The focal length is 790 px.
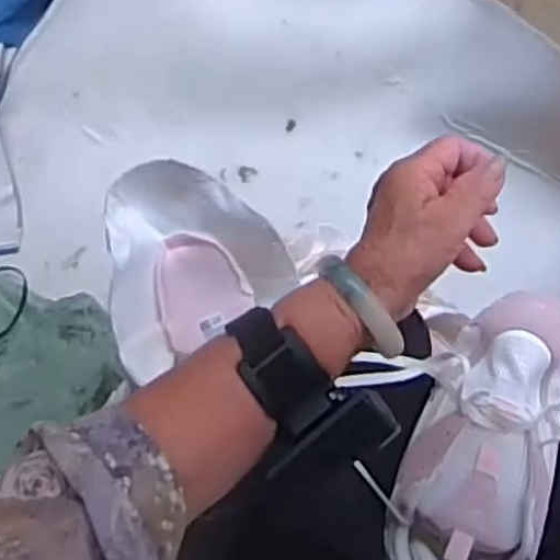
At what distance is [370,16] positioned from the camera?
3.467ft

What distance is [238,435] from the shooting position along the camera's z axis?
409mm

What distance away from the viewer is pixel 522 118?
1045 mm

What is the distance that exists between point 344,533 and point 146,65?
77.1 cm

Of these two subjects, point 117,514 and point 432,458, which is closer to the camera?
point 117,514

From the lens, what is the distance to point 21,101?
1140 mm

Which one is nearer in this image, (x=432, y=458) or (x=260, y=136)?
(x=432, y=458)

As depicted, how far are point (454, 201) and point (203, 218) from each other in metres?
0.330

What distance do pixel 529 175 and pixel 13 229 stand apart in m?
0.709

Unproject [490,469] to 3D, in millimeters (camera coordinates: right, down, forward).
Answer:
(153, 138, 573)

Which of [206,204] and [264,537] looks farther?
[206,204]

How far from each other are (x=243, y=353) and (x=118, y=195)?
32.7 centimetres

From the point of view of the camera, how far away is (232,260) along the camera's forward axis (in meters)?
0.729

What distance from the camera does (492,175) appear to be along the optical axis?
43.1 cm

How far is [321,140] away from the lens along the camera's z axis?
43.30 inches

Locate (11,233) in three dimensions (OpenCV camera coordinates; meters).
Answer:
(-0.354, -0.064, 1.097)

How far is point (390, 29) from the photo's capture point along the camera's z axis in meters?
1.056

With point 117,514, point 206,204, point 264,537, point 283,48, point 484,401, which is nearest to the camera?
point 117,514

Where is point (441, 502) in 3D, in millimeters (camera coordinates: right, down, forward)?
(116, 158, 568)

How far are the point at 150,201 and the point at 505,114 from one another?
57.1 centimetres

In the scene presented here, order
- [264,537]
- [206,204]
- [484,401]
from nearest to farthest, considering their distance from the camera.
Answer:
1. [264,537]
2. [484,401]
3. [206,204]

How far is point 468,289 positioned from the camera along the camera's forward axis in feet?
3.727

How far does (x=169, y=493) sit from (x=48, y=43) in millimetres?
914
